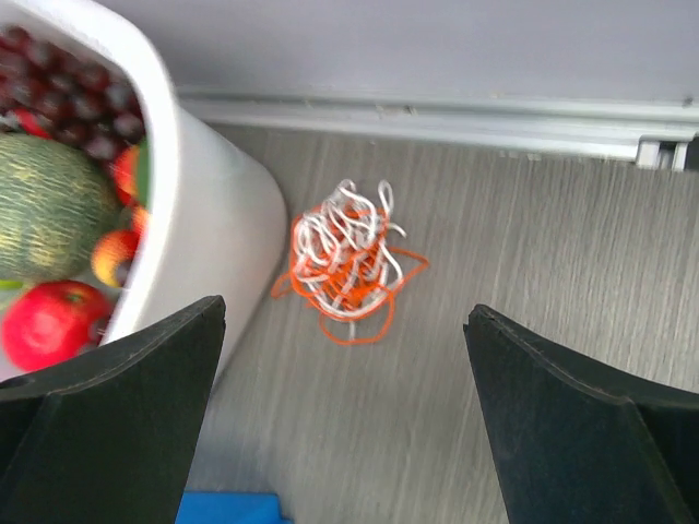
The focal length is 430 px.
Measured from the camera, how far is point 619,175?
240 millimetres

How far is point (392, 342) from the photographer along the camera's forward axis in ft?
0.928

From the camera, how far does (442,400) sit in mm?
267

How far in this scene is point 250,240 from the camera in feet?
0.856

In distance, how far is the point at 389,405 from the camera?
279 mm

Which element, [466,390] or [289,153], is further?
[289,153]

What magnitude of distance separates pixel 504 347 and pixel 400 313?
0.170 m

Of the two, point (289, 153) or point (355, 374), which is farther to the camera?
point (289, 153)

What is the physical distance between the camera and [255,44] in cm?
29.3

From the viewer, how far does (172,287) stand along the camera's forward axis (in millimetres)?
204

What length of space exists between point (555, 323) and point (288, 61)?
247 mm

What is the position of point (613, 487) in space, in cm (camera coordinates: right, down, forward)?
(4.2, 3.7, 6.8)

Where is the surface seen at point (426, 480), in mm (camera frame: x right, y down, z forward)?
(47, 137, 266)

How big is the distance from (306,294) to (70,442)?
0.198m

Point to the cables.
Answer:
(347, 260)

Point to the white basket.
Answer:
(218,218)

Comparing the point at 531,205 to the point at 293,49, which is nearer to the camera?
the point at 531,205

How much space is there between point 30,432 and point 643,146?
0.287 m

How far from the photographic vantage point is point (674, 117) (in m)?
0.226
